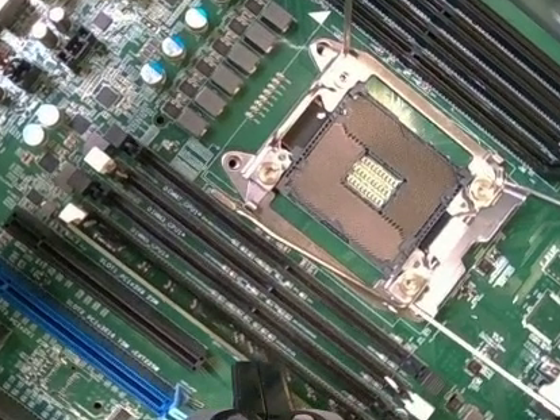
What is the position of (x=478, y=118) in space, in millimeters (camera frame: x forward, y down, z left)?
(217, -36, -77)

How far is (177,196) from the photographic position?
0.670 feet

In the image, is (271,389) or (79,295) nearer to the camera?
(271,389)

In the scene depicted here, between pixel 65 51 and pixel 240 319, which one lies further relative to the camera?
pixel 240 319

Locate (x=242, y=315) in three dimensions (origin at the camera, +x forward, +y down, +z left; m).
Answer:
(0.212, 0.041, 0.015)

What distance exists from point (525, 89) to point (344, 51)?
7.5 cm

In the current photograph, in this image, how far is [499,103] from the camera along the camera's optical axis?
218 mm

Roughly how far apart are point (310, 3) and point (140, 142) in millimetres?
86

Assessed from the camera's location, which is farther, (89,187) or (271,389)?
(89,187)

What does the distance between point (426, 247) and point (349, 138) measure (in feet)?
0.17

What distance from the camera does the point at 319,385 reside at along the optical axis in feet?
0.71

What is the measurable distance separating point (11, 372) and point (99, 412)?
0.04 metres

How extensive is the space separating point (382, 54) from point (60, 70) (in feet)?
0.41

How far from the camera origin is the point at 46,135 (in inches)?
7.51

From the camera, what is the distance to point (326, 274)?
217mm

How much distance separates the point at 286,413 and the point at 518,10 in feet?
0.62

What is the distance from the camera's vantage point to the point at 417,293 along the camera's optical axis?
0.711 ft

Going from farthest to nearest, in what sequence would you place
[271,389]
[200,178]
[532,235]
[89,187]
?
[532,235], [200,178], [89,187], [271,389]

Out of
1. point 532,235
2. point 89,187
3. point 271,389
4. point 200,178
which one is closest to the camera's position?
point 271,389

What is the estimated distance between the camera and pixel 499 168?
220 mm

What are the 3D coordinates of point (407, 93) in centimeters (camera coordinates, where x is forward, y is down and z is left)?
(21.5, -4.6, -5.0)

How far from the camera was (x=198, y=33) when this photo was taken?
0.20 m

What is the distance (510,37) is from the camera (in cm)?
21.5
